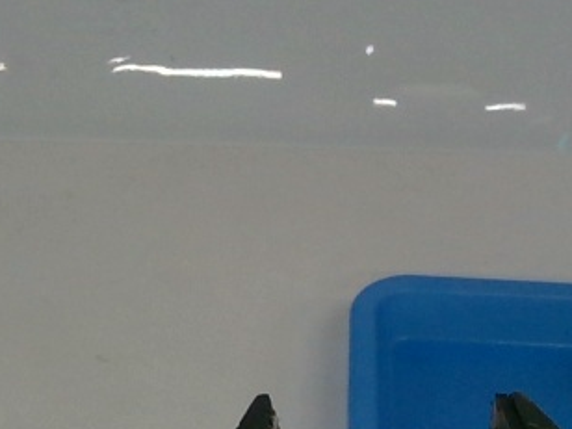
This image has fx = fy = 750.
the point at (x=36, y=320) distance to camera:
44.4 centimetres
depth of the point at (x=175, y=316):
44.7 centimetres
more remote of the point at (x=281, y=207) and the point at (x=277, y=392):
the point at (x=281, y=207)
farther one between the point at (x=197, y=294) and the point at (x=320, y=181):
the point at (x=320, y=181)
estimated 3D distance, the point at (x=197, y=294) to the point at (x=36, y=320):
9.4 centimetres
distance the point at (x=132, y=110) to the point at (x=320, y=181):
17.1 centimetres
